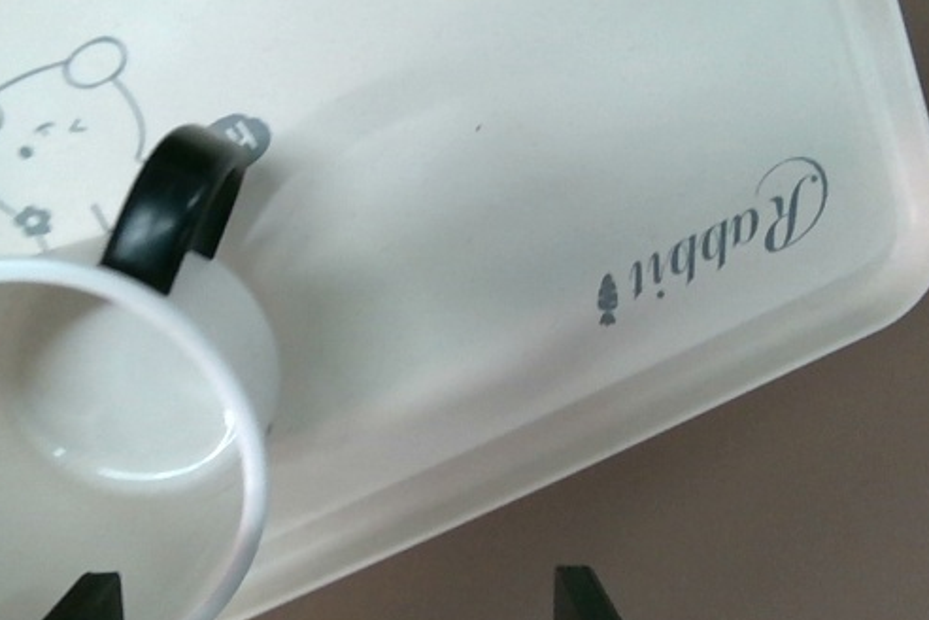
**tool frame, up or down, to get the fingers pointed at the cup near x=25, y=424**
up

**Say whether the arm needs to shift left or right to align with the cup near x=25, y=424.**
left

